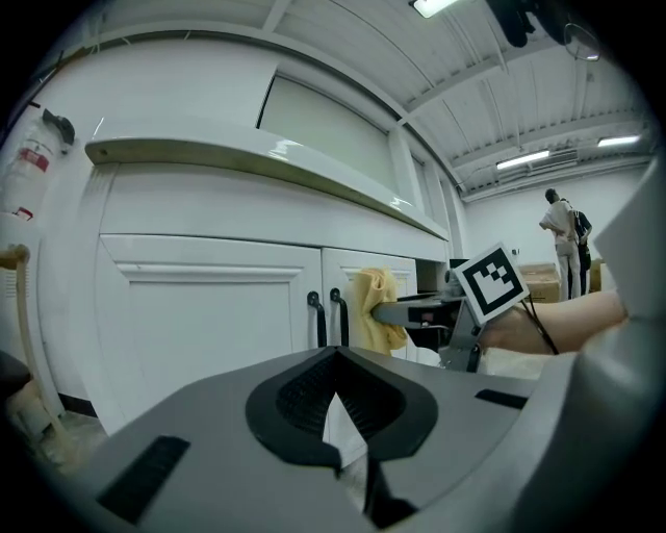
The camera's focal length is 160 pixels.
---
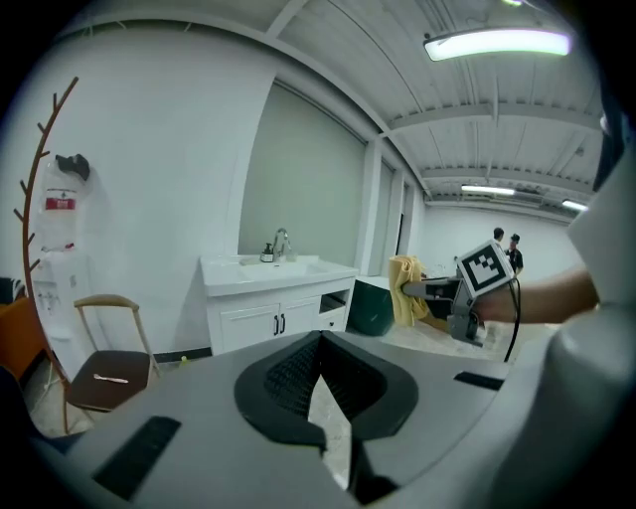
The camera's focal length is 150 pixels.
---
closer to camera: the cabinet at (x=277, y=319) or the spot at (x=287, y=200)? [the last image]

The cabinet at (x=277, y=319).

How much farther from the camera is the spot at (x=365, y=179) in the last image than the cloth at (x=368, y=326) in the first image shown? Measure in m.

1.836 m.

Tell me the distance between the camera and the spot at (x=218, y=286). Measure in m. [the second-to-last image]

Around 0.153 m.

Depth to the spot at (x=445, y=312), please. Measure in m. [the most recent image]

Around 0.211 m.

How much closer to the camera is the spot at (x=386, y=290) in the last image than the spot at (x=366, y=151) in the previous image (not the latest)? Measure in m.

0.218 m.

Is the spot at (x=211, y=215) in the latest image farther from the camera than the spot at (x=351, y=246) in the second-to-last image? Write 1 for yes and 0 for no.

1

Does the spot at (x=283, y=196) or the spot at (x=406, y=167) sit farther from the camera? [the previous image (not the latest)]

The spot at (x=406, y=167).

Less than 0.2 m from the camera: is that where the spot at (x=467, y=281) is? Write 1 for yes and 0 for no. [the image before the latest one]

1

